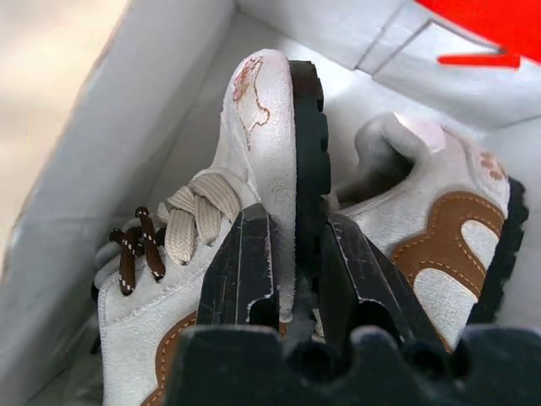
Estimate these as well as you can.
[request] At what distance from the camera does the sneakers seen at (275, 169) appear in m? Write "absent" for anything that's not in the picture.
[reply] 0.091 m
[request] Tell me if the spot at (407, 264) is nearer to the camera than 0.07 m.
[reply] no
